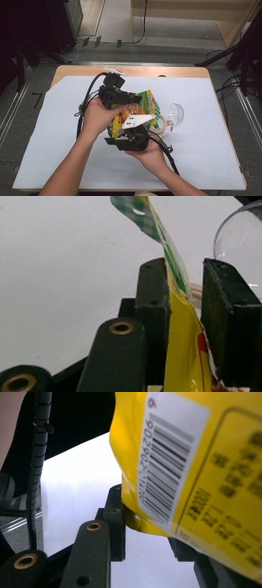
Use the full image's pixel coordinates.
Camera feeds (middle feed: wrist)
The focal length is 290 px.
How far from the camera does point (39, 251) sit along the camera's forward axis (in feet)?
1.028

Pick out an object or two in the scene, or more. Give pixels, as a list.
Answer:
- bag (187, 353)

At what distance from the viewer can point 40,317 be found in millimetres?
285

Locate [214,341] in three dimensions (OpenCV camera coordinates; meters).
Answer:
(0.026, 0.015, 0.089)

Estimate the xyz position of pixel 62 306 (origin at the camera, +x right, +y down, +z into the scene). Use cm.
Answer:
(-6.7, 1.2, 29.5)

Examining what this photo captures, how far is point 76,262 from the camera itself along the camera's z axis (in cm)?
32.0

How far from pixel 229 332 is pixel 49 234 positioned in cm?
28.4

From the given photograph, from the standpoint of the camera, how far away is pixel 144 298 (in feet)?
0.276

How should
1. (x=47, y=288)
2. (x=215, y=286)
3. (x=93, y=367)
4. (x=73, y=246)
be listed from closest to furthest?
(x=93, y=367) → (x=215, y=286) → (x=47, y=288) → (x=73, y=246)

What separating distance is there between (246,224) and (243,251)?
0.023 meters

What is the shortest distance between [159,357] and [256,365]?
1.05 inches

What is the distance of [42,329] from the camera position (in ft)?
0.919

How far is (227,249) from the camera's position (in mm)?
214

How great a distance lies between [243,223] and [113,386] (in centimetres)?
17.8

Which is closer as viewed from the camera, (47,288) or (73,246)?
(47,288)

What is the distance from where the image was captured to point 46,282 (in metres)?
0.301

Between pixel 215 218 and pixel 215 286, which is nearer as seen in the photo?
pixel 215 286

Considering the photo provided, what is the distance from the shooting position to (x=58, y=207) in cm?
34.5
